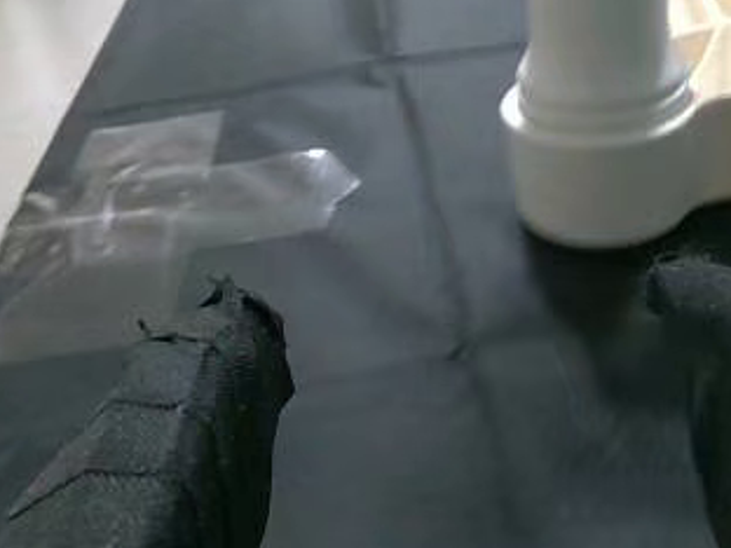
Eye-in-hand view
Now find how far the surface at (525, 427) is from the socket @ (603, 151).
A) 5.1cm B) 8.0cm C) 19.3cm D) 12.4cm
B
Camera-wise, the surface at (347, 83) or the socket @ (603, 151), which is closer?
A) the surface at (347, 83) B) the socket @ (603, 151)
B
Range to the surface at (682, 310)?
A) 13.5cm B) 9.4cm
B
Camera-to-surface at (657, 15) range?
A) 15.4cm B) 36.5cm C) 23.7cm D) 56.4cm
C
